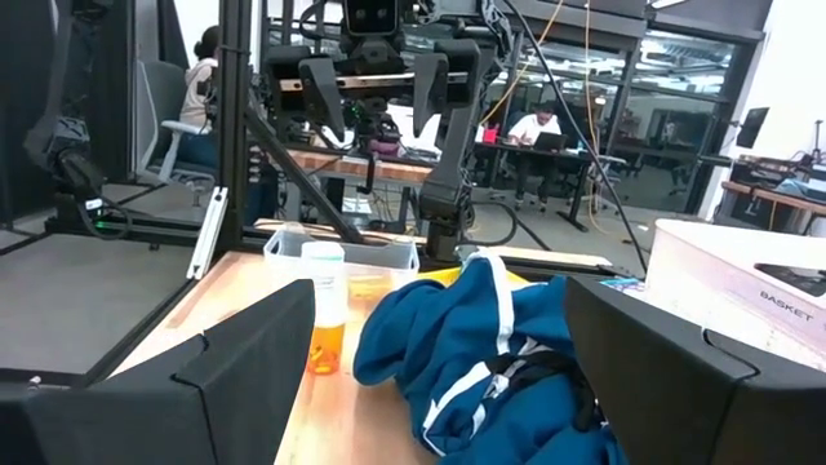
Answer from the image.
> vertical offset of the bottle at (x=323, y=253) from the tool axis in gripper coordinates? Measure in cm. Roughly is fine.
15 centimetres down
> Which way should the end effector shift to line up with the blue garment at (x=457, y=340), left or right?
right
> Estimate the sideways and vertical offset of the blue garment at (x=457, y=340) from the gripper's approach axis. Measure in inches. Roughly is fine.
1 inch to the right, then 5 inches down
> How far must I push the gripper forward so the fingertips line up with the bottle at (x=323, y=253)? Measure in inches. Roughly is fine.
15 inches
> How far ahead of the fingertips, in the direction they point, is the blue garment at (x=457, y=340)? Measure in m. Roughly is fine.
0.18 metres
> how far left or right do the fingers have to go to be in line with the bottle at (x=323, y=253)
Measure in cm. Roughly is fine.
12 centimetres to the left
